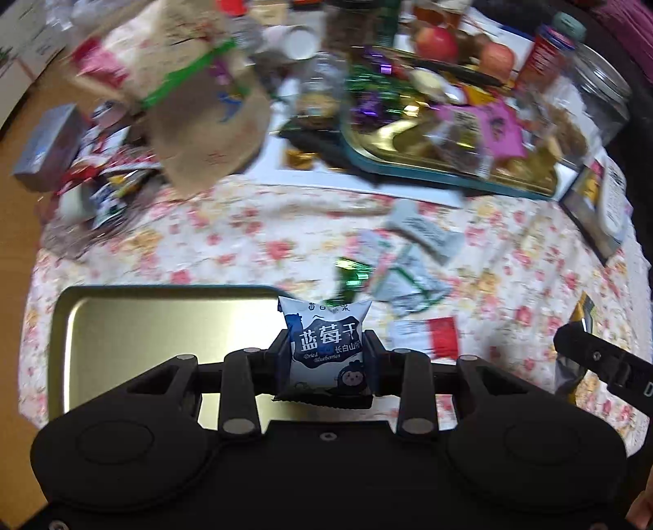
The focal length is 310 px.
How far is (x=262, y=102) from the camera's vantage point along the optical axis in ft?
1.067

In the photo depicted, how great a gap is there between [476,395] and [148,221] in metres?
0.351

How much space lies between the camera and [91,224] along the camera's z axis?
29.4 centimetres

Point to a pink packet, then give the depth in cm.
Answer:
(490, 126), 28.3 cm

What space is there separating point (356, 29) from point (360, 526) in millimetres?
490

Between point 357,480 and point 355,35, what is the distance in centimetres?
48.3

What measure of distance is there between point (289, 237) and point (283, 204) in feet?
0.117

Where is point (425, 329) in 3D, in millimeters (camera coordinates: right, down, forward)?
(92, 61, 277)

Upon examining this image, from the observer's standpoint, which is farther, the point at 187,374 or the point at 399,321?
the point at 399,321

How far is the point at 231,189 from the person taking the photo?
309 millimetres

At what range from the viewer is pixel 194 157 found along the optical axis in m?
0.288

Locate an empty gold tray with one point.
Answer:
(135,322)

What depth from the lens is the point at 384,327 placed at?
28.6cm

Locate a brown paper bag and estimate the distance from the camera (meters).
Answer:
(196, 102), 0.257 meters

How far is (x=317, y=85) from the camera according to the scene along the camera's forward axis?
32.7 centimetres

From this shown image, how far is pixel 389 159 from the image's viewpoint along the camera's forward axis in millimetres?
281

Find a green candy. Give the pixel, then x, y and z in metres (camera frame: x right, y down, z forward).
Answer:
[351,275], at (0.020, 0.009, 0.277)

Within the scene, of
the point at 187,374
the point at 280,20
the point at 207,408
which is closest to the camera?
the point at 187,374

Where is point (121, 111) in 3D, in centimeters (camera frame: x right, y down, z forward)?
(-29.2, -21.6, 31.3)

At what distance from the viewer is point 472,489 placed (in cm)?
4.0
